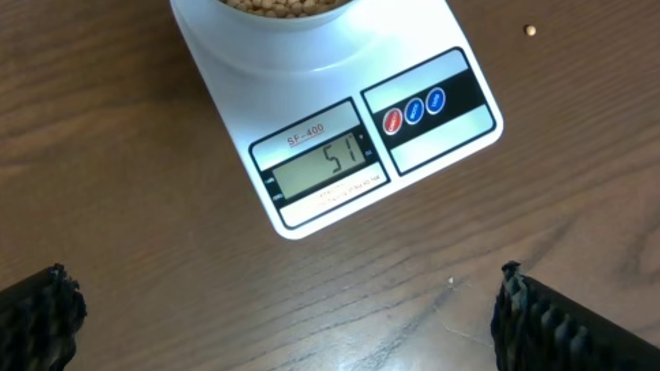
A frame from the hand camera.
I need to know whether the scale seen at (259, 89) is less than 10cm from the hand's fingertips.
A: No
B: Yes
A
How far should the hand move laterally to line up with the grey display seen at (321, 157)? Give it in cm.
right 1.7cm
